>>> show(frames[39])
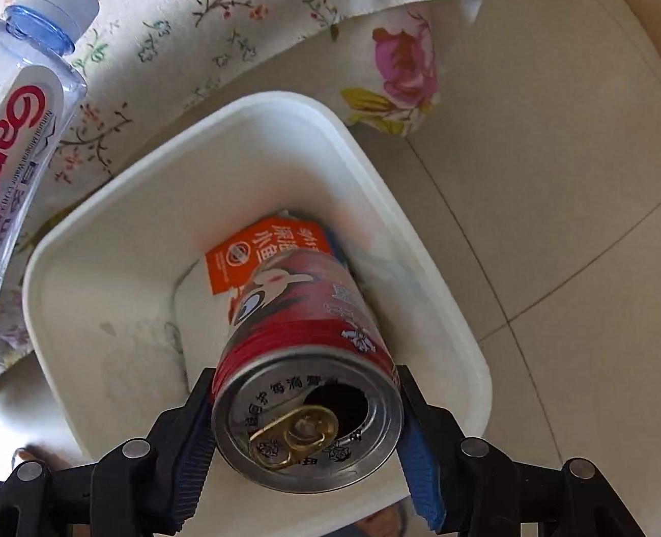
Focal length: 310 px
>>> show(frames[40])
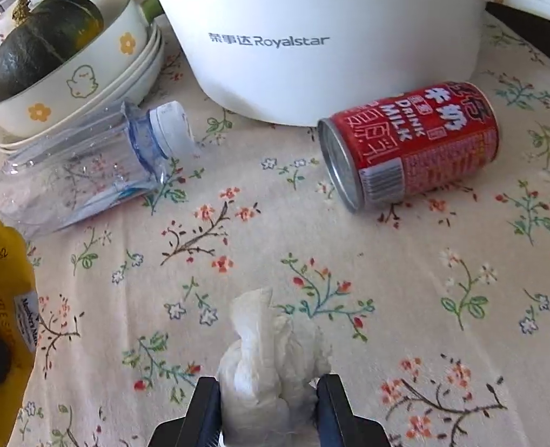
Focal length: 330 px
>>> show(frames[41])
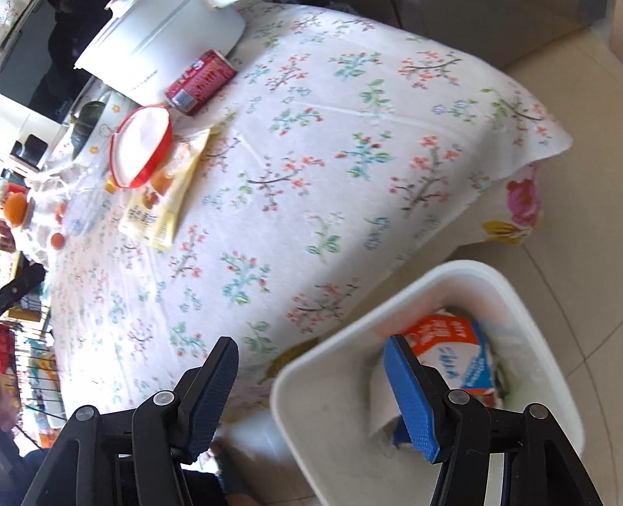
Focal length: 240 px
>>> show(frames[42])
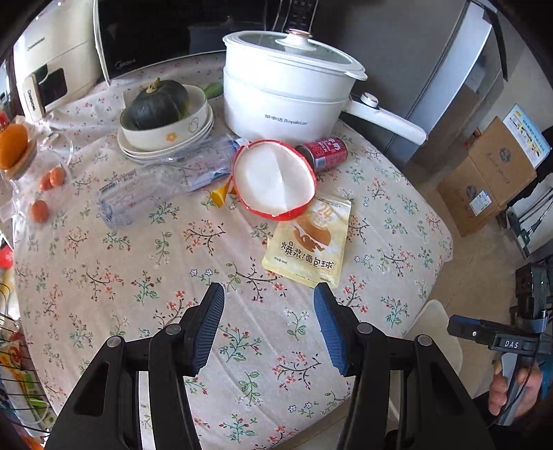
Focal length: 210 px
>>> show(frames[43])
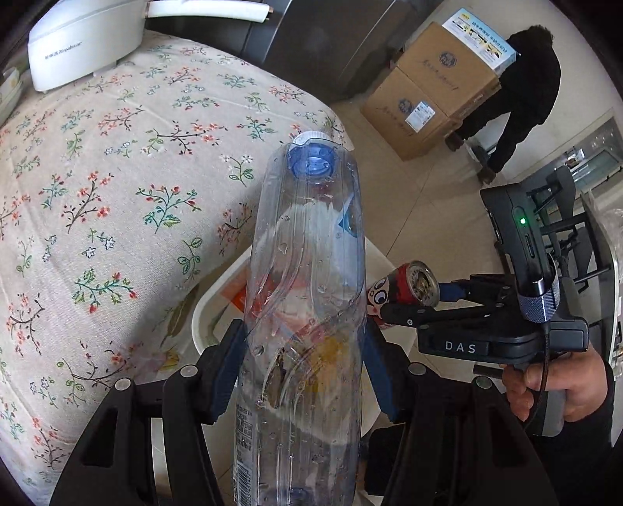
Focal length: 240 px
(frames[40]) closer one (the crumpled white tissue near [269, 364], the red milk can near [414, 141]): The crumpled white tissue
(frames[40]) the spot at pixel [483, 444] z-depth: 4.9 in
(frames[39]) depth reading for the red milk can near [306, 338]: 3.3 in
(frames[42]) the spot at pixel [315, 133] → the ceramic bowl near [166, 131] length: 9.1 in
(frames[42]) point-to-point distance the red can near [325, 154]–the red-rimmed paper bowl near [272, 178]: 4.0 in
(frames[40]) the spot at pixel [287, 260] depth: 8.0 in
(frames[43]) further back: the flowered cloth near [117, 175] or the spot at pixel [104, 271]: The flowered cloth near [117, 175]
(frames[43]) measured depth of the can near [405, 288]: 7.4 in
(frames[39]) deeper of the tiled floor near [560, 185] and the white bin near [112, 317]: The tiled floor
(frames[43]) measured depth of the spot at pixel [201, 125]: 7.6 in
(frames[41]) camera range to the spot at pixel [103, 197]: 14.3 in
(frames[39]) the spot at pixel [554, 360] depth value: 16.6 in
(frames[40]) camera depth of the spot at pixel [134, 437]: 6.3 in
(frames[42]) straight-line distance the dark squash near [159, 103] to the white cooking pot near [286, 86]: 7.1 in
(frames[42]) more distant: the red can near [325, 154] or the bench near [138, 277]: The red can
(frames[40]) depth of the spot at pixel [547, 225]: 7.0 in
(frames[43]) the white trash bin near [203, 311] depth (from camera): 7.3 in
